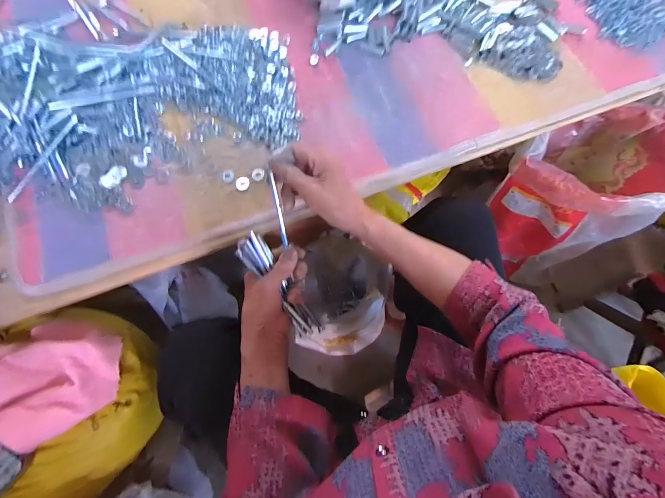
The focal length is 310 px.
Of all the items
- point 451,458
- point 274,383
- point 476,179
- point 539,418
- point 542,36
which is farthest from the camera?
point 476,179

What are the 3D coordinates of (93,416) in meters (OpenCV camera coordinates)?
(-0.316, 0.222, 0.406)

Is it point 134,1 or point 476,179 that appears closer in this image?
point 134,1

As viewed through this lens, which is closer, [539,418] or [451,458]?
[539,418]

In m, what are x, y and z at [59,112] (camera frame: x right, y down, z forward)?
(-0.397, -0.199, 0.447)

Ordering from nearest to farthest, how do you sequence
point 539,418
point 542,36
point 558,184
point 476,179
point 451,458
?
point 539,418
point 451,458
point 542,36
point 558,184
point 476,179

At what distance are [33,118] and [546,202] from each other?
3.059 ft

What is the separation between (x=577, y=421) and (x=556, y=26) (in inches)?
25.32

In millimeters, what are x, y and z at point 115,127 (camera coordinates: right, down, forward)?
(-323, -180, 456)

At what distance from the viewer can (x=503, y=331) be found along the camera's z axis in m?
0.31

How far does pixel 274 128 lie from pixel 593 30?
59.5cm

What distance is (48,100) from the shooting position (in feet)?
1.48

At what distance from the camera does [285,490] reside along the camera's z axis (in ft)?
1.11

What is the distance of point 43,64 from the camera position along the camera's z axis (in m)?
0.47

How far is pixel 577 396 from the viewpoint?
21.8 centimetres

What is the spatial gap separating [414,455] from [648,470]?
0.18 metres

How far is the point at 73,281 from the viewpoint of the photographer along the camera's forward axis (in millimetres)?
514

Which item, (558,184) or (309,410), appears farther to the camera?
(558,184)

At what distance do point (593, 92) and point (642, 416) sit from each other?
56.6 centimetres

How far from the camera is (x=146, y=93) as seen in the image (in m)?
0.48

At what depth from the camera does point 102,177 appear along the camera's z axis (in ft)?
1.40

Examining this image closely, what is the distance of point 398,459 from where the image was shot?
11.68 inches

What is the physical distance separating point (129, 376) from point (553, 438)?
0.50 meters
